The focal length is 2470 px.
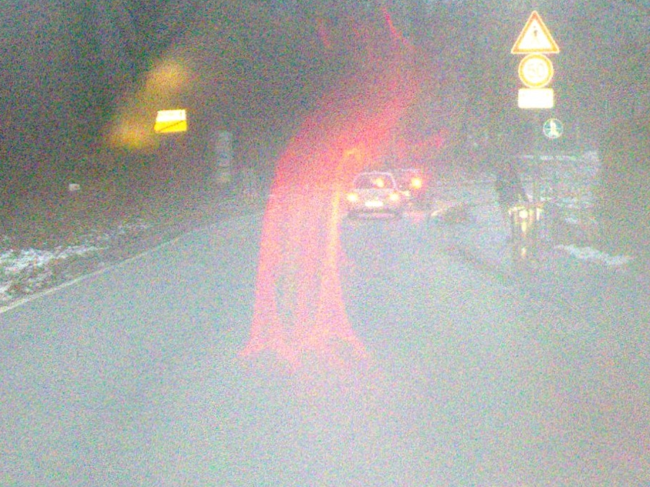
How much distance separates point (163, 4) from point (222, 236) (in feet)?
22.4

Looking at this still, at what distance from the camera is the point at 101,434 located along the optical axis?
47.3 feet

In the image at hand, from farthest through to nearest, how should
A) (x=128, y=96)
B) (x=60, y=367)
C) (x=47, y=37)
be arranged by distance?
(x=128, y=96)
(x=47, y=37)
(x=60, y=367)

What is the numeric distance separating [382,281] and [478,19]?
16.0 ft

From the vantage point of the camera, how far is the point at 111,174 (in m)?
64.0

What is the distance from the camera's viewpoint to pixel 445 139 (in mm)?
43171

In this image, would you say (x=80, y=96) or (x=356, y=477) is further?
(x=80, y=96)

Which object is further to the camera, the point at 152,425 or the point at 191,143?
the point at 191,143

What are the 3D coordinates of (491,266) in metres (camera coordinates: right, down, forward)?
(2.92, 0.40, 43.10)

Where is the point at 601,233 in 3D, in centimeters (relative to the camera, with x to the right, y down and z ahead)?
(484, -17, 4299)

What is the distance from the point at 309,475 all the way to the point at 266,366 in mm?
6723

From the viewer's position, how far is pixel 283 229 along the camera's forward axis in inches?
2686

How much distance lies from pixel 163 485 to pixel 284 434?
252cm

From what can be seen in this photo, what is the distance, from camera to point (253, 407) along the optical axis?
16.2 meters

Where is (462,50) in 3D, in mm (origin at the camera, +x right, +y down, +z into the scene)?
(2395, -3351, 42967)

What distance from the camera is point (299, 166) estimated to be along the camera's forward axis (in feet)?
223

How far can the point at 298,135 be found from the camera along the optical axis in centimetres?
6796

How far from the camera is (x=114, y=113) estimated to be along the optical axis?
215ft

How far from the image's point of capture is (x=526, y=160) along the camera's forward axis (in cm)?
4292

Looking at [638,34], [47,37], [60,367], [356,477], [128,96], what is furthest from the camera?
[128,96]

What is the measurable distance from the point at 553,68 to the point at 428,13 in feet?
7.82

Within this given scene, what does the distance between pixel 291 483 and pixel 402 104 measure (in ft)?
102

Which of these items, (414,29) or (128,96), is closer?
(414,29)
